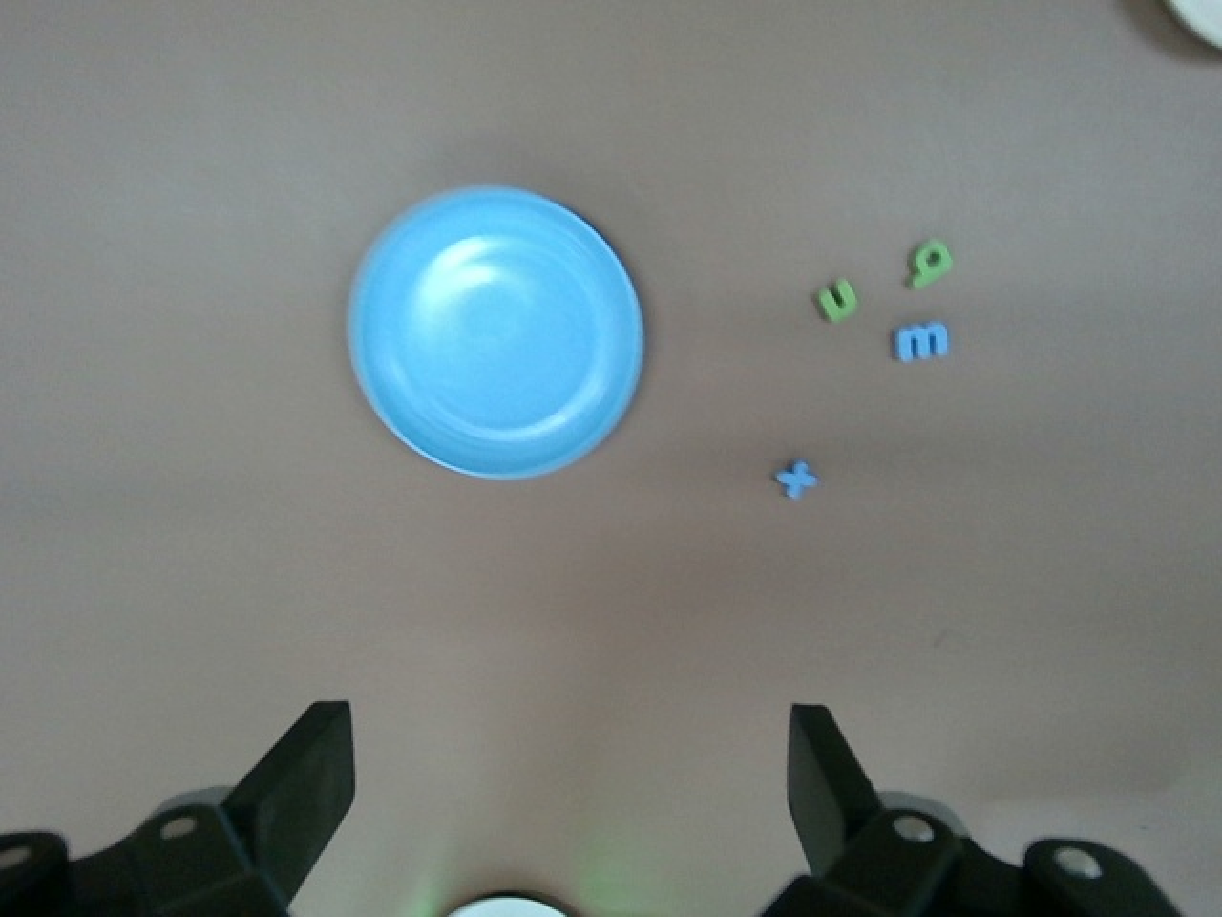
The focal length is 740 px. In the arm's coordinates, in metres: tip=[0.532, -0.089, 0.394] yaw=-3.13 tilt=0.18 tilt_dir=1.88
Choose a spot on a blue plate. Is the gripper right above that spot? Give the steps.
Blue plate: pixel (499, 339)
Going straight down, the gripper lands at: (574, 416)
Offset right in the image: about -0.051 m
Offset up in the image: about 0.058 m
Image right, in the arm's axes = (cos(yaw), sin(yaw)) = (cos(-3.13), sin(-3.13)) = (-1.000, -0.012)
Image up, in the arm's axes = (-sin(yaw), cos(yaw)) = (0.012, -1.000)
Move = offset right * image right + offset up * image up = -0.051 * (-1.000, -0.012) + 0.058 * (0.012, -1.000) = (0.052, -0.057) m
New position = tip + move = (0.532, -0.089) + (0.052, -0.057) = (0.584, -0.146) m
Length of the move = sqrt(0.052^2 + (-0.057)^2) = 0.077 m
Lined up (within 0.02 m)? 0.077 >= 0.02, so no
